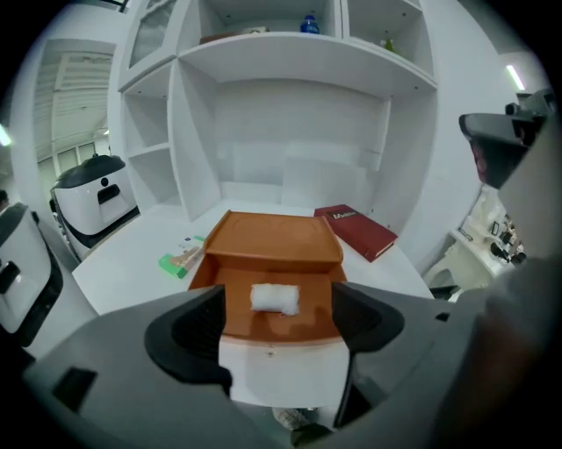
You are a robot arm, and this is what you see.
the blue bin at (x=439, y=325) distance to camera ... Not found.
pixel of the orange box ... (x=271, y=241)
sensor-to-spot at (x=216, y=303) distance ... 91 millimetres.
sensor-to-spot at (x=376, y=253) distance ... 284 millimetres.
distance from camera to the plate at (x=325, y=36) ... No plate in this image.
